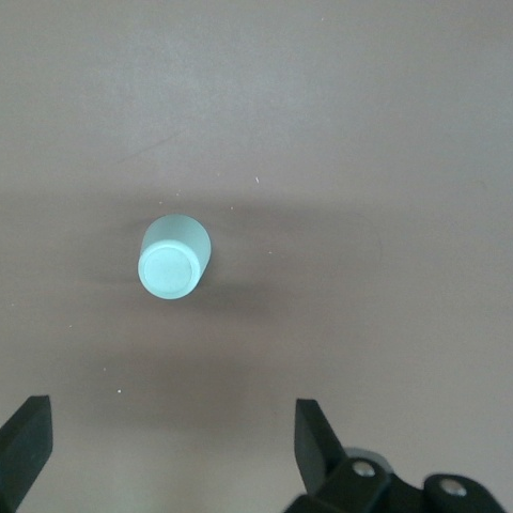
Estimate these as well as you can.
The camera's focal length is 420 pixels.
Along the tool's up/down axis, how far is the mint cup seen at (173,258) from the gripper's pointing line?
1) down by 36 millimeters
2) up by 36 millimeters
2) up by 36 millimeters
Side of the mint cup seen at (173,258) with respect to the end effector: left or right?
1) left
2) right
1) left
how far till the fingertips are even with the mint cup seen at (173,258)
1) 414 millimeters
2) 296 millimeters
3) 211 millimeters
4) 581 millimeters
3) 211 millimeters
